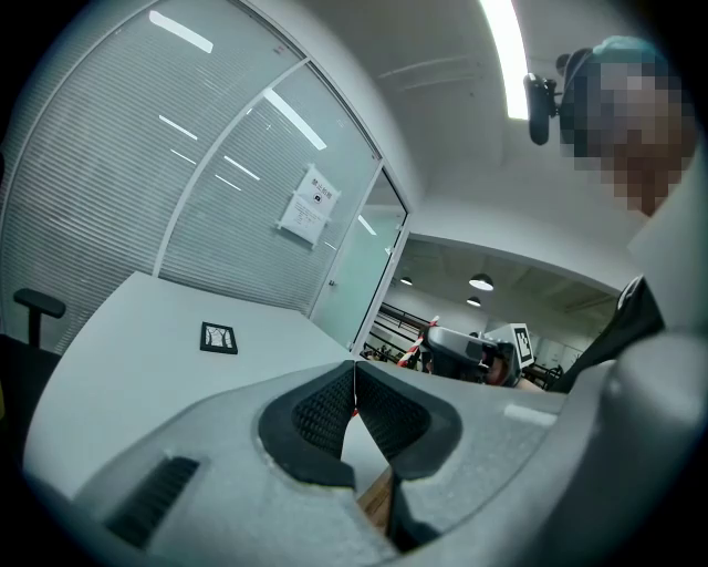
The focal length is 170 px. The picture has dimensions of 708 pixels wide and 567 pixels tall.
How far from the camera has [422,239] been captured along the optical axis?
91.43 inches

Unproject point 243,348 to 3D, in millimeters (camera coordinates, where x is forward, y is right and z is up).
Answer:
(473, -370, -226)

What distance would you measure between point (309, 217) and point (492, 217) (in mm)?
2198

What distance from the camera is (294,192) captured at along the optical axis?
0.96 meters

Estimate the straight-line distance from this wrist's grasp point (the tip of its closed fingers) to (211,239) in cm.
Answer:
99.9

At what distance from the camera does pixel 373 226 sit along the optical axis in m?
1.79

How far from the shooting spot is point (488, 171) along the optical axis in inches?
73.08

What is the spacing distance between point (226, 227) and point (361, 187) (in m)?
1.12

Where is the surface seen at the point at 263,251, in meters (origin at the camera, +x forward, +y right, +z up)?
(0.950, -0.563, 0.176)

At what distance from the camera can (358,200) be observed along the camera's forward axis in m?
1.41

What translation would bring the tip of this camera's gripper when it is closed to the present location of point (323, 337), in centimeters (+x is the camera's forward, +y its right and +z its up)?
(79.5, -18.5, -26.8)

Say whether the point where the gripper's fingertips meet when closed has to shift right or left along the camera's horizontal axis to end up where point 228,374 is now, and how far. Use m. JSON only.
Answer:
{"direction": "left", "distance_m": 0.333}

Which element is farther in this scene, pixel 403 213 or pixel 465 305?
pixel 465 305

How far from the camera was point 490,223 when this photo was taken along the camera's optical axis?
1707 millimetres

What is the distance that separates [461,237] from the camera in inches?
73.71

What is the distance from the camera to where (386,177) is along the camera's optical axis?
1.67m

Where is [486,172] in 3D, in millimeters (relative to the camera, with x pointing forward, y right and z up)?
(1872, 1985, 1641)

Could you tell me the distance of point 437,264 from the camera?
5.37 m

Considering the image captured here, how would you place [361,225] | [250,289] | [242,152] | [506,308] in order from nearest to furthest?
[242,152] → [250,289] → [361,225] → [506,308]

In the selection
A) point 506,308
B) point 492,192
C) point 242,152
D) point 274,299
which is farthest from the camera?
point 506,308

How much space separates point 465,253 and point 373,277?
366.3cm

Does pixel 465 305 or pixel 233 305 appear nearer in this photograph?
pixel 233 305

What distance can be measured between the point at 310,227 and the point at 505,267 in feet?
17.73

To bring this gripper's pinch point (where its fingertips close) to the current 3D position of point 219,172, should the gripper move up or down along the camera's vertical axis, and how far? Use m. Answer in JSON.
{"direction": "up", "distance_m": 0.602}

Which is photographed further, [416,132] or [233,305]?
[416,132]

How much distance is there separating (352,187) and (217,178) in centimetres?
99.4

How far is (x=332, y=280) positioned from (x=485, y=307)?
6.23 meters
